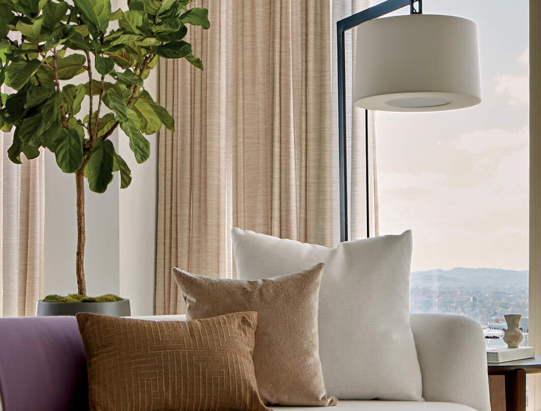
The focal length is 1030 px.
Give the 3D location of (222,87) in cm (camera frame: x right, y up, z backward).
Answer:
(-27, 65, -576)

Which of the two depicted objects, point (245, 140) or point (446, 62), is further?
point (245, 140)

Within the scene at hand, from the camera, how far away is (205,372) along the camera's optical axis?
2819 millimetres

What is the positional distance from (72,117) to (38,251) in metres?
2.21

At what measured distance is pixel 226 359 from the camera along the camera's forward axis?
2852 mm

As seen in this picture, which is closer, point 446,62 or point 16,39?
point 446,62

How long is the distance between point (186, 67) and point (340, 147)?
75.1 inches

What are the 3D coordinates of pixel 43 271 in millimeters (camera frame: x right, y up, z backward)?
(-1309, -375, -5885)

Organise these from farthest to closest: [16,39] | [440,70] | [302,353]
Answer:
[16,39] → [440,70] → [302,353]

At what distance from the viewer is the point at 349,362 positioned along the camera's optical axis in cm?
314

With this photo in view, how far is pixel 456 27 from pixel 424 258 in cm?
195

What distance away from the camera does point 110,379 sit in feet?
9.15

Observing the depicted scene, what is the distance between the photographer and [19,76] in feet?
12.6

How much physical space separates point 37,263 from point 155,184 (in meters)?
0.86

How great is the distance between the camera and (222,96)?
5761 mm

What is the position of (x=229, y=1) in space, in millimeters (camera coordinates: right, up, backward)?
(-229, 1115, -5791)

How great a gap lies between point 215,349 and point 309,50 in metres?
2.95

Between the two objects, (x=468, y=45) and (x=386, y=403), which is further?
(x=468, y=45)

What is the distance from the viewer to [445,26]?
12.1ft

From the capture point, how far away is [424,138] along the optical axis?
544 cm

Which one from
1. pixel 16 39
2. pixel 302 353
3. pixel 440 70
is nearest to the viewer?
pixel 302 353

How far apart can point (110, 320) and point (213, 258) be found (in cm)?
278

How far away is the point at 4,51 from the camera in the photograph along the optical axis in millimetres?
3901
